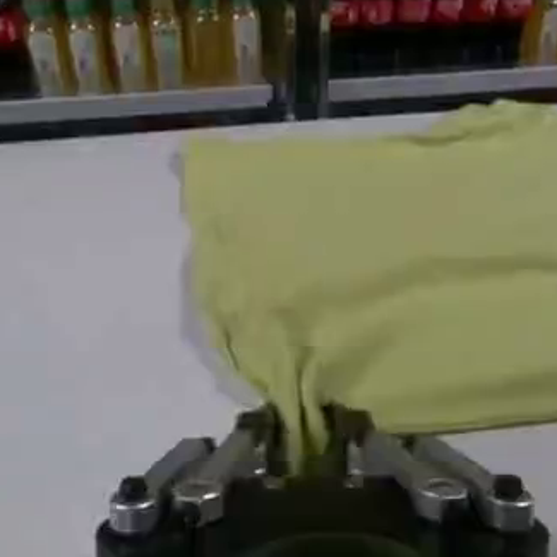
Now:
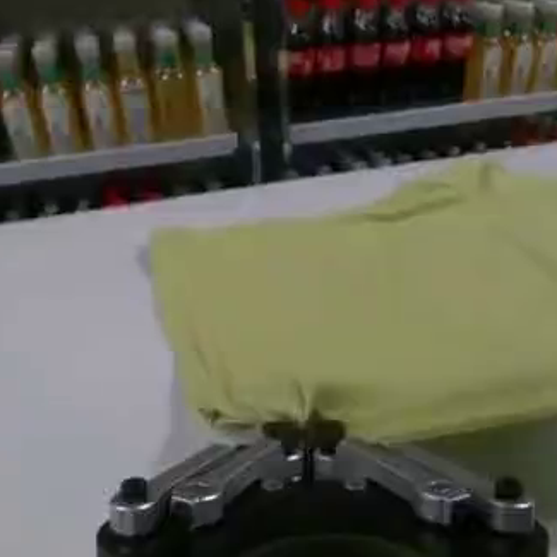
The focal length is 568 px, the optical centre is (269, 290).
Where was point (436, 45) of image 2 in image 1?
[492, 1]
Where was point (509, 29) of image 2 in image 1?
out of view
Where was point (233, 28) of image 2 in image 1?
out of view
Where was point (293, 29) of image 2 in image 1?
out of view
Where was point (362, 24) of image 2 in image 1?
out of view
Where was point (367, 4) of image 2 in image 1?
out of view
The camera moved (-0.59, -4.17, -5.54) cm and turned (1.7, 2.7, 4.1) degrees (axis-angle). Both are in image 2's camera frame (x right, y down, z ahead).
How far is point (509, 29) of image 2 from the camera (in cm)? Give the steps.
Match in image 1: out of view, so can't triangulate
Estimated depth ≈ 120.8 cm
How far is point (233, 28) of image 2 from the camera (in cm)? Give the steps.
Match in image 1: out of view, so can't triangulate
Estimated depth ≈ 100.7 cm
